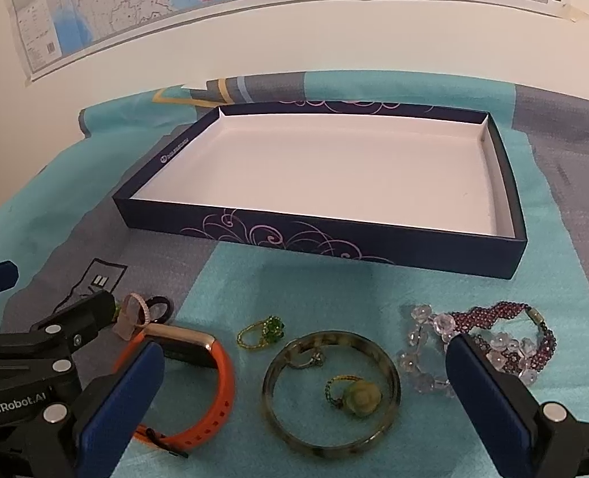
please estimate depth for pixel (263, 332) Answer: 17.4 cm.
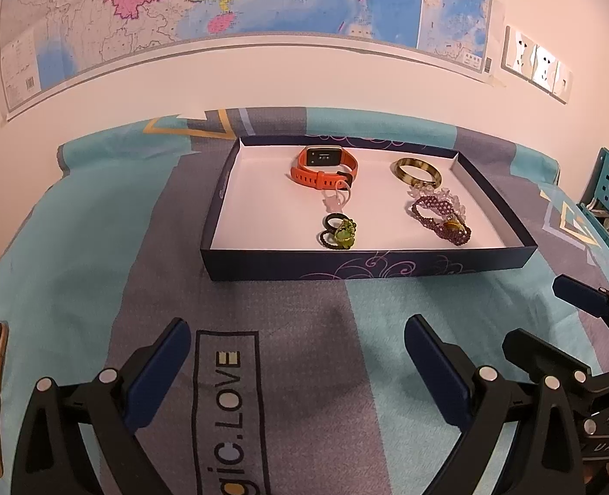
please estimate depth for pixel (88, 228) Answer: 21.2 cm.
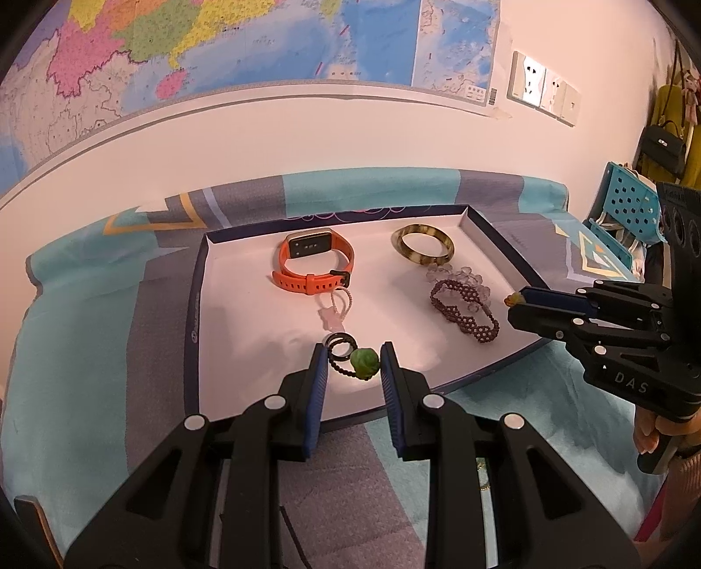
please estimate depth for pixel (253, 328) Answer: 19.1 cm.
